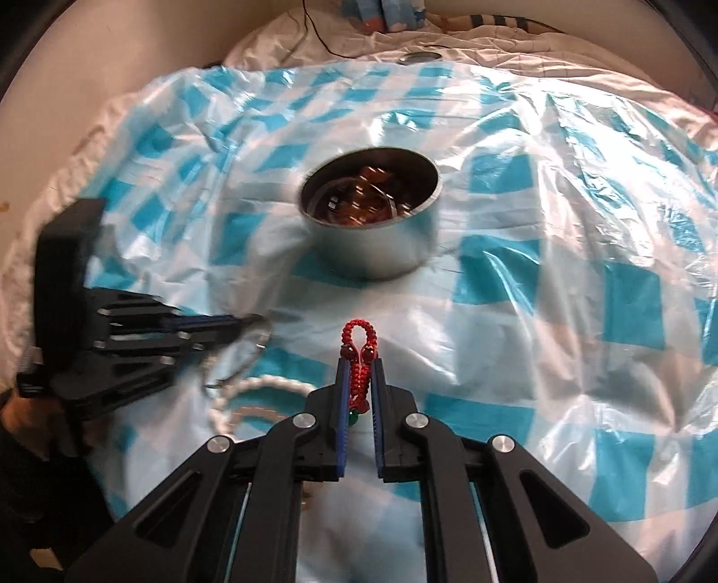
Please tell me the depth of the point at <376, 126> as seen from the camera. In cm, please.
27.0 centimeters
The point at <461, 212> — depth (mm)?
193 millimeters
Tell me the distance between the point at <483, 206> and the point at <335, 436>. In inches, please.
7.4 inches
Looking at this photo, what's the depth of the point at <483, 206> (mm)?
187 millimeters
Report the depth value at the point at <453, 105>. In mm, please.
285 millimeters
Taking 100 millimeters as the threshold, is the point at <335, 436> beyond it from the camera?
no
